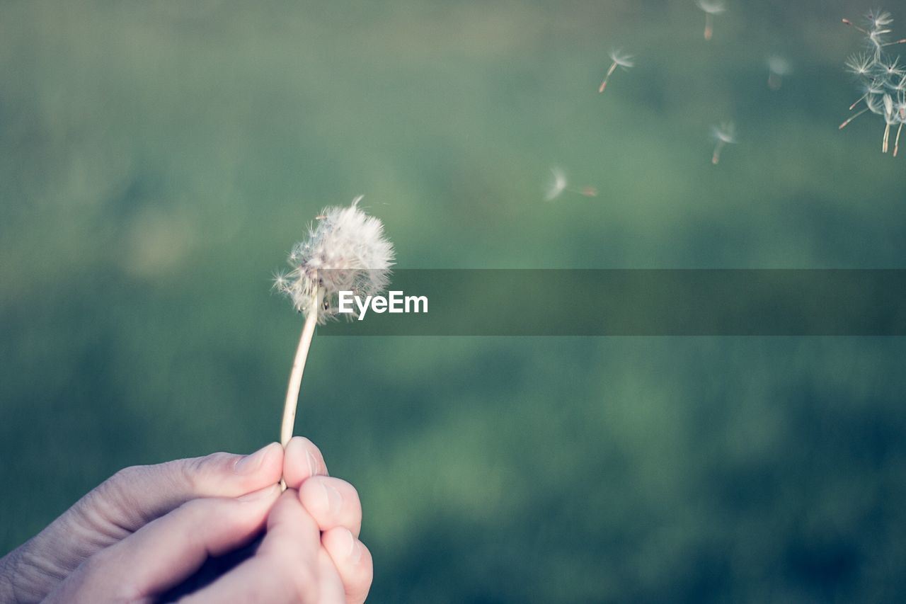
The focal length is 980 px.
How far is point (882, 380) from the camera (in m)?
0.40
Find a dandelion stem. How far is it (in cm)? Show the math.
Pixel: (298, 377)
Opposite edges: (280, 486), (318, 292)
Apparent span = √((318 - 280)² + (486 - 292)²) = 198 px
Actual span ≈ 6.3 cm
Depth = focal length × actual span / apparent span = 980 × 6.3 / 198 = 31.2 cm
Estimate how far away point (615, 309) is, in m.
0.41
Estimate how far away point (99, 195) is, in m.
0.42
